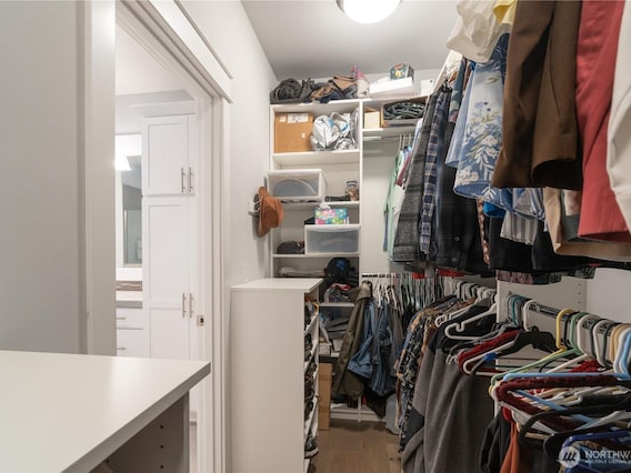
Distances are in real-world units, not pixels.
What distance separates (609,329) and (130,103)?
3137mm

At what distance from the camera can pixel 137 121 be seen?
9.02ft

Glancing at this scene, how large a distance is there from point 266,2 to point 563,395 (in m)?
2.27

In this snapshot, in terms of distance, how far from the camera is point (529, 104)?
50 centimetres

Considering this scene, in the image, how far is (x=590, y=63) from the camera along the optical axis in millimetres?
454

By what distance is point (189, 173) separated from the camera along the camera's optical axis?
78.5 inches

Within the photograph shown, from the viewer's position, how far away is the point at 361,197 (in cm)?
249

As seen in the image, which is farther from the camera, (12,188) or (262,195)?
(262,195)

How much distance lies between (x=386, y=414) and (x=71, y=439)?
2.49m

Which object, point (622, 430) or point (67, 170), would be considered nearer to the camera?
point (622, 430)

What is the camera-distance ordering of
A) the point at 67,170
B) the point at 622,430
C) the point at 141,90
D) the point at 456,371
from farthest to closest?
the point at 141,90 → the point at 456,371 → the point at 67,170 → the point at 622,430

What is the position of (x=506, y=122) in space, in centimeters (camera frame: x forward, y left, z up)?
(50, -30, 18)

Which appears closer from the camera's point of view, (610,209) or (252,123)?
(610,209)

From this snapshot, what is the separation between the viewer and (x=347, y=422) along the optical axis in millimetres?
2424

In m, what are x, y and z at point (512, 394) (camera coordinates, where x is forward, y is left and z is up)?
(0.65, -0.40, -0.32)

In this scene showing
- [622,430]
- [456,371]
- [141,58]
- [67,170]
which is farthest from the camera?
[141,58]

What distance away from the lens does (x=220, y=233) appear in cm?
158

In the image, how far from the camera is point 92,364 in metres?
0.47

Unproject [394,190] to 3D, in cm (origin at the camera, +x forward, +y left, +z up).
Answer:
(236, -60, 35)

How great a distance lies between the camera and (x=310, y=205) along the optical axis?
264 cm

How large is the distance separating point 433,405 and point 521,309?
0.45 m

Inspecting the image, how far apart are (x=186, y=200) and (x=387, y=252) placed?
164 centimetres

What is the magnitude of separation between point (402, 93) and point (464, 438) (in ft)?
7.33
